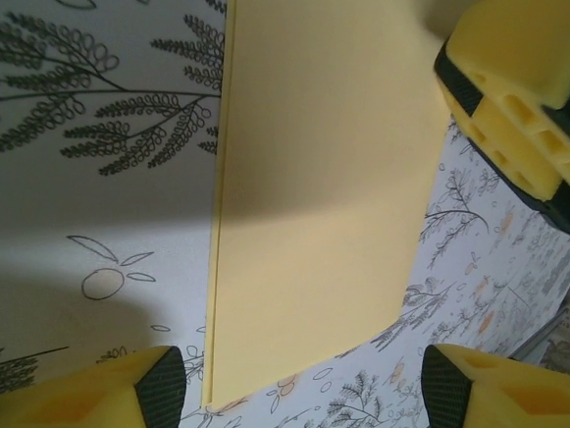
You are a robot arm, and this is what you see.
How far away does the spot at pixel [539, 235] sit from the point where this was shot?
roughly 30.2 centimetres
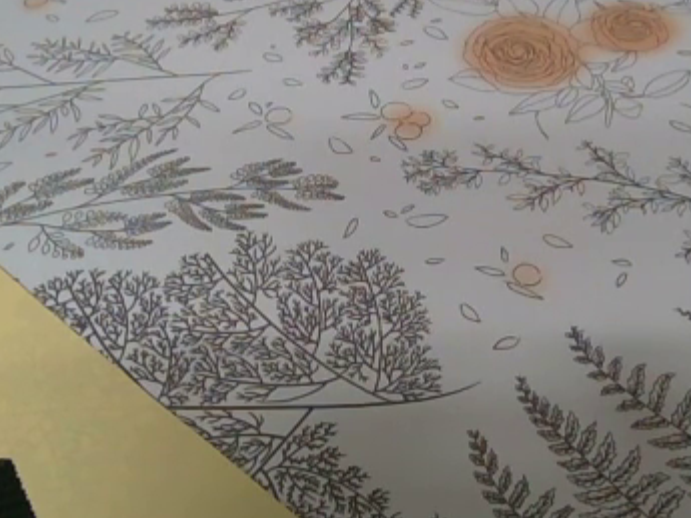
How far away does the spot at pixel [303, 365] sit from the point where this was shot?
roughly 19.4 centimetres
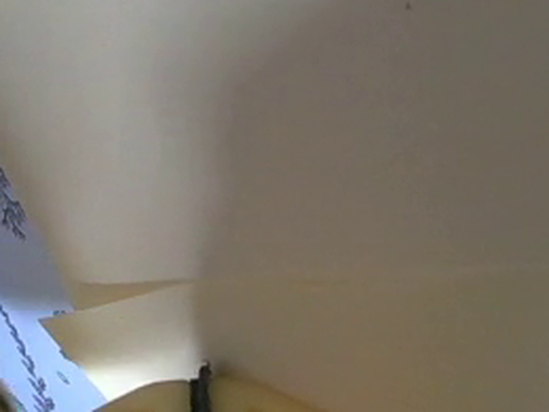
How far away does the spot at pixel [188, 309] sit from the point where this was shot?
roughly 9.2 centimetres
